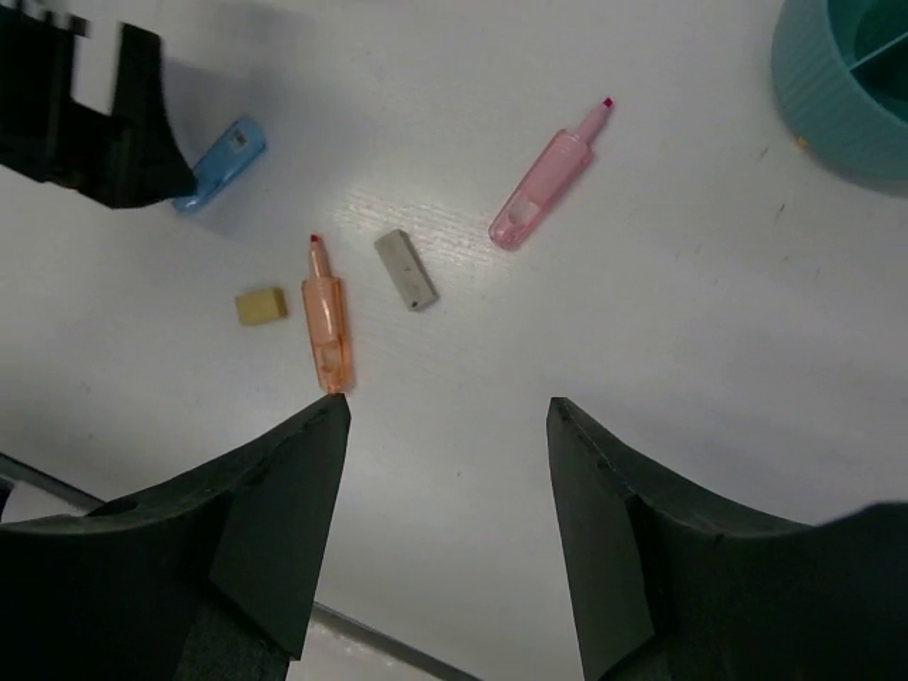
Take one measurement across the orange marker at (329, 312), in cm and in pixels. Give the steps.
Real size ≈ 2.7 cm
Edges: (306, 316), (344, 311)
Size in pixels = √((344 − 306)² + (316 − 311)²) = 38 px
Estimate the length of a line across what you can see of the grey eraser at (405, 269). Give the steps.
Real size ≈ 5.6 cm
Edges: (387, 234), (424, 307)
Size in pixels = √((424 − 387)² + (307 − 234)²) = 82 px
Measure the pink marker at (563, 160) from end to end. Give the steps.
Real size ≈ 11.5 cm
Edges: (499, 246), (610, 98)
Size in pixels = √((610 − 499)² + (246 − 98)²) = 185 px
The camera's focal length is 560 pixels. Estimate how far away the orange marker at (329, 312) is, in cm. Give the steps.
Depth = focal length × real size ÷ size in pixels = 560 × 2.7 ÷ 38 = 39.8 cm
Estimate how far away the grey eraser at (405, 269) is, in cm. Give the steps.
Depth = focal length × real size ÷ size in pixels = 560 × 5.6 ÷ 82 = 38.2 cm
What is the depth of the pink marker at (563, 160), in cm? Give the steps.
Depth = focal length × real size ÷ size in pixels = 560 × 11.5 ÷ 185 = 34.8 cm
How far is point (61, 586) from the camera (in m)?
0.049
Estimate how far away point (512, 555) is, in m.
0.388
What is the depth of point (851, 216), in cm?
33.3
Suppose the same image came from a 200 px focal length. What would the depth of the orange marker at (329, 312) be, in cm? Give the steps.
Depth = focal length × real size ÷ size in pixels = 200 × 2.7 ÷ 38 = 14.2 cm
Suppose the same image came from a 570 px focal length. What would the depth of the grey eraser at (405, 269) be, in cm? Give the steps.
Depth = focal length × real size ÷ size in pixels = 570 × 5.6 ÷ 82 = 38.9 cm
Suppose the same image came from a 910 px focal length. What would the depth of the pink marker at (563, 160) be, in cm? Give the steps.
Depth = focal length × real size ÷ size in pixels = 910 × 11.5 ÷ 185 = 56.6 cm
